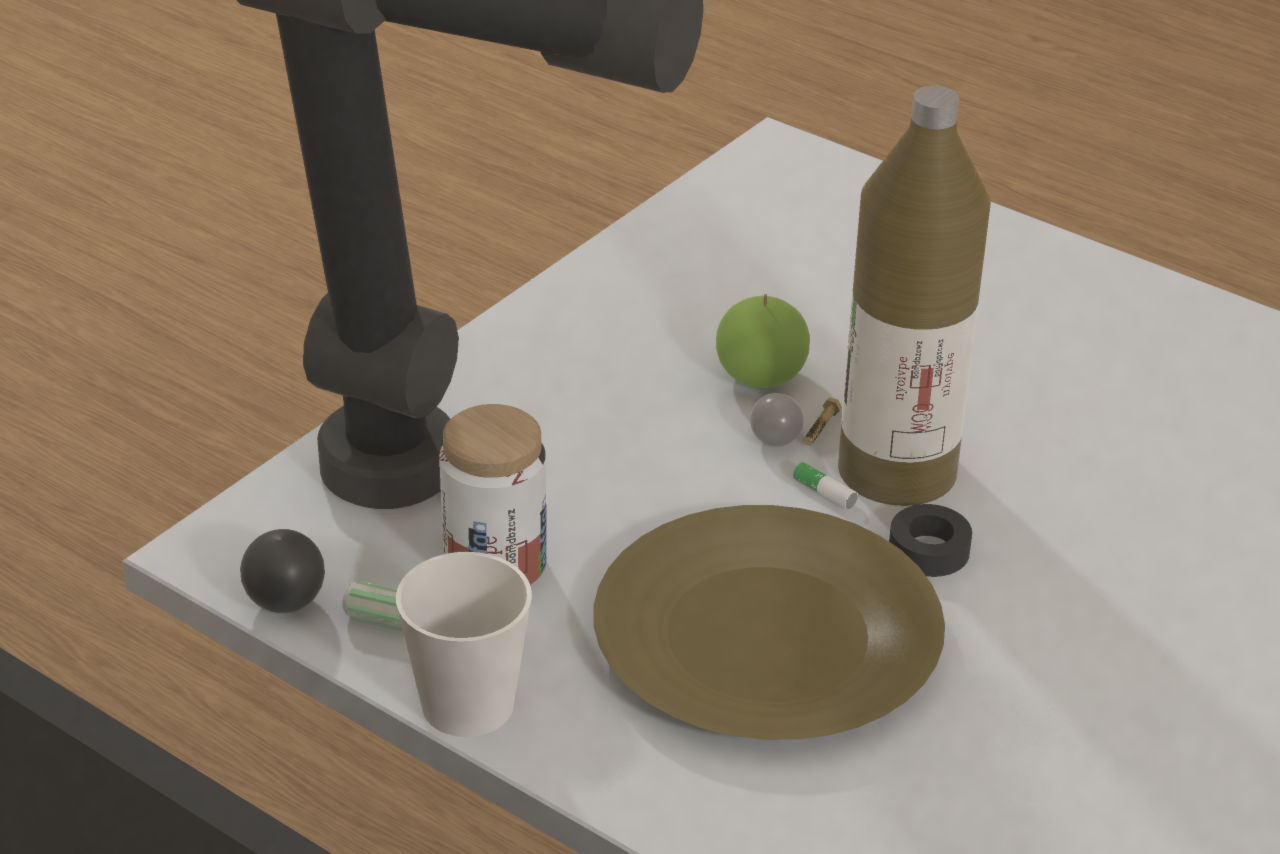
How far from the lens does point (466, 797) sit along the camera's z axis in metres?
2.413

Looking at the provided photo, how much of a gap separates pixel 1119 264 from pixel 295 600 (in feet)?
2.565

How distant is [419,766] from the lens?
2447mm

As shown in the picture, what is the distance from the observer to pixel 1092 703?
155.2 centimetres

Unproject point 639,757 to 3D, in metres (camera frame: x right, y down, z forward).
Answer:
(0.000, 0.210, 1.506)

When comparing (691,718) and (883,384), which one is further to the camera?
(883,384)

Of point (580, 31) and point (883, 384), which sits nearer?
point (580, 31)

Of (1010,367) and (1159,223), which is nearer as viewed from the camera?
(1010,367)

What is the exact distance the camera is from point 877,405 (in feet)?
5.471

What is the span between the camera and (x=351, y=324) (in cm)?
161.9

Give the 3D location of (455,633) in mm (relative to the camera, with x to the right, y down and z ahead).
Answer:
(-120, 135, 1544)

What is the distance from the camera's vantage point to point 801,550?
165.7 centimetres

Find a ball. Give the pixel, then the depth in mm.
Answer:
[282,571], 1573 mm

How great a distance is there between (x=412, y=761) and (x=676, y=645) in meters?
0.928

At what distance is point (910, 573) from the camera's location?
1626 millimetres

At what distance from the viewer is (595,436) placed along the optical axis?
69.81 inches

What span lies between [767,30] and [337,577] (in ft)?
7.450

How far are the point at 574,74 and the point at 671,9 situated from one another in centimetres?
215.2
